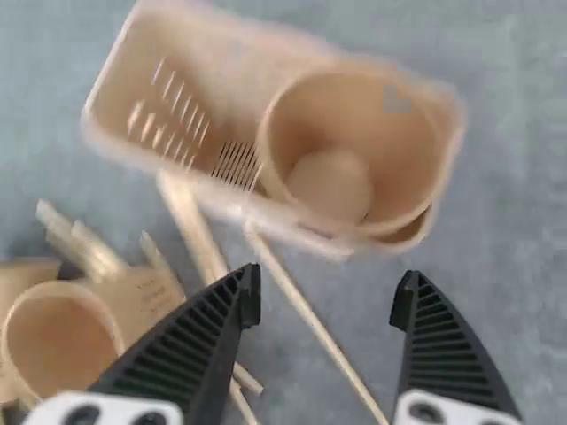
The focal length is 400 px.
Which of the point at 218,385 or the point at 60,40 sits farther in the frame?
the point at 60,40

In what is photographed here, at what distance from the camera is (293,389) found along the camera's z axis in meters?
0.299

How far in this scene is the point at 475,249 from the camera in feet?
1.030

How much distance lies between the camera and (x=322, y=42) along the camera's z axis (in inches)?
13.57

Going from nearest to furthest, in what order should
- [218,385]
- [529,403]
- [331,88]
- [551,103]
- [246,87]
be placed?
[218,385]
[331,88]
[246,87]
[529,403]
[551,103]

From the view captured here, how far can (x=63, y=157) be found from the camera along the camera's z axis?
0.329 meters

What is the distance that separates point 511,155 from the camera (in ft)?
1.067

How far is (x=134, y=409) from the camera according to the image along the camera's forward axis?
2.90 inches

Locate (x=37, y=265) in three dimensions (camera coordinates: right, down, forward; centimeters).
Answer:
(-19.5, 4.0, 30.6)

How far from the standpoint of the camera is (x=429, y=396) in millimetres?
76

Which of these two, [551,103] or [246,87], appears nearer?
[246,87]

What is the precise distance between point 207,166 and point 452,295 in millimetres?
213

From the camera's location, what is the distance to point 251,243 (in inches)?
12.42

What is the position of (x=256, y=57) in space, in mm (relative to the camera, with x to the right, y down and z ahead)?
(-17, -75, 193)

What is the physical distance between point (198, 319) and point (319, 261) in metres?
0.214

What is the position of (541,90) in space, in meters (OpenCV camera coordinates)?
(0.208, -0.102, 0.334)

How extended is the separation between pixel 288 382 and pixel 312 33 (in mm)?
287

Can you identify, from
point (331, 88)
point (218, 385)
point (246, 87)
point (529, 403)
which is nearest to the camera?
point (218, 385)

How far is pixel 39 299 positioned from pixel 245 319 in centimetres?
17.5

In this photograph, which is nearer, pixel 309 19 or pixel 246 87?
pixel 246 87

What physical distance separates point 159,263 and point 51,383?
10.5cm

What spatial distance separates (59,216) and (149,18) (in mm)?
209

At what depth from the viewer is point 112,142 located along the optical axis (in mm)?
167
